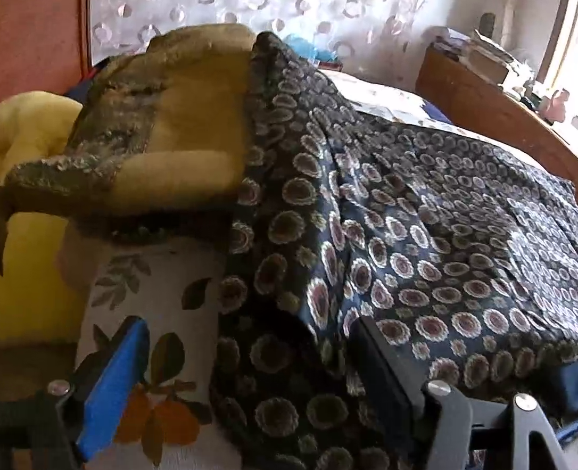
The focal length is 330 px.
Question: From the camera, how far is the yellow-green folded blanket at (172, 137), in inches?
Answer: 6.8 inches

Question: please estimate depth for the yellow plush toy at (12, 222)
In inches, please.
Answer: 8.9 inches

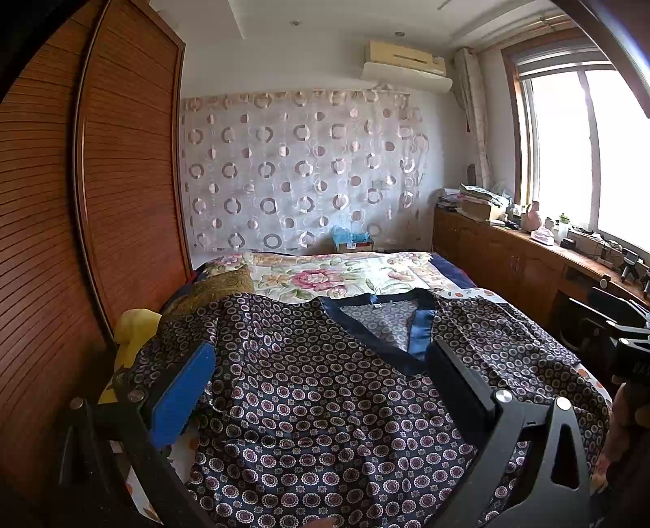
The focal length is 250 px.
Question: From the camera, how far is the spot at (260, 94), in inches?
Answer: 66.0 inches

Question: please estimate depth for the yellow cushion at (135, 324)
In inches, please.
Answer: 17.7 inches

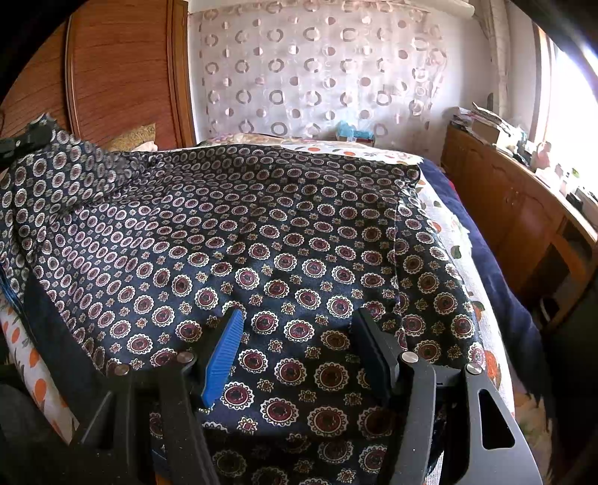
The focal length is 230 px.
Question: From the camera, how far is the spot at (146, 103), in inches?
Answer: 32.4 inches

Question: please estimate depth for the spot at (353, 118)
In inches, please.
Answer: 67.9 inches

